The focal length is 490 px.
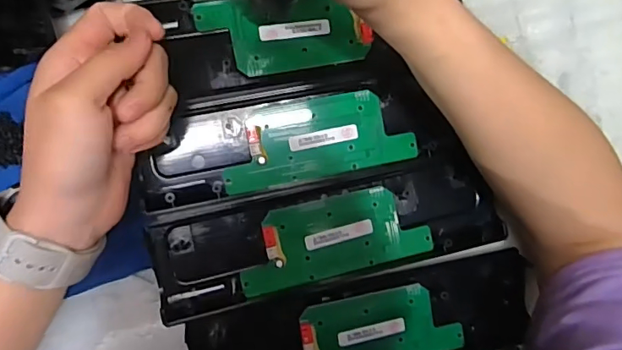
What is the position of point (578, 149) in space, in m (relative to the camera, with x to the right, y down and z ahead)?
(0.154, -0.015, 0.280)

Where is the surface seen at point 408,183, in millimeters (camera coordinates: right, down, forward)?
(71, 6, 355)

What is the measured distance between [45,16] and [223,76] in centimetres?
11.1

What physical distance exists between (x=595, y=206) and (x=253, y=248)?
0.720 ft

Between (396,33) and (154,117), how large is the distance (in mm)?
137

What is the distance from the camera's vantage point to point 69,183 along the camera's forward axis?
0.747 feet

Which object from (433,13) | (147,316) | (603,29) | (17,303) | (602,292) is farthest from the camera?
(603,29)

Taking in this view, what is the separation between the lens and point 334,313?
1.118ft

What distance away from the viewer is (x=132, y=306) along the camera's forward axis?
13.01 inches

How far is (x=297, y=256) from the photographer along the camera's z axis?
33.7cm

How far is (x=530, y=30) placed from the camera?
373 mm

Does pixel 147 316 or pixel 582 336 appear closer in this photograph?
pixel 582 336

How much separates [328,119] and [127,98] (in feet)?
0.458

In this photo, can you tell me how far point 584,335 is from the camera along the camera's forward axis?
26.9cm

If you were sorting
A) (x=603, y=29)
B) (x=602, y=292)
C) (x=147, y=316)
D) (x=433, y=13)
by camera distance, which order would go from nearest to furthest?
(x=433, y=13), (x=602, y=292), (x=147, y=316), (x=603, y=29)

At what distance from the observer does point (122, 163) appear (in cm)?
26.9

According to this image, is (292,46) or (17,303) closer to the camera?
(17,303)

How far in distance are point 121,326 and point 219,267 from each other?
0.248 ft

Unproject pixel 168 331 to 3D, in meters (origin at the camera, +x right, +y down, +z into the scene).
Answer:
(-0.099, 0.109, 0.337)

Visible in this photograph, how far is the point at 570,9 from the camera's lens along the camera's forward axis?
0.380 m

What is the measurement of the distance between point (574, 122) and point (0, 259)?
1.016 feet

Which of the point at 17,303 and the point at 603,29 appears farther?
the point at 603,29

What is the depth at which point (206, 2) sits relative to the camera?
32.7 centimetres
